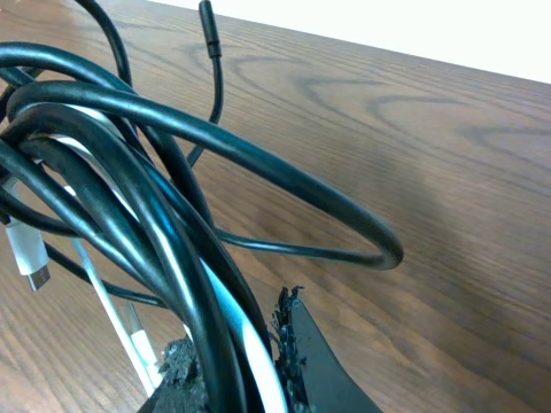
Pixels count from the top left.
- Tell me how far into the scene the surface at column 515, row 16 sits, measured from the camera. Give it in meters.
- 0.396 meters
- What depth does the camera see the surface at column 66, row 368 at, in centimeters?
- 29.9 centimeters
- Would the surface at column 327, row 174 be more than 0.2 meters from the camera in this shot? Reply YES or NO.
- YES
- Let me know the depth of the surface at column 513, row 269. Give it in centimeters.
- 31.5 centimeters
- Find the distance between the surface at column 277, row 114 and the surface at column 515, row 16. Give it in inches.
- 10.2 inches
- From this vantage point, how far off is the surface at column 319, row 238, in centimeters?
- 34.7 centimeters
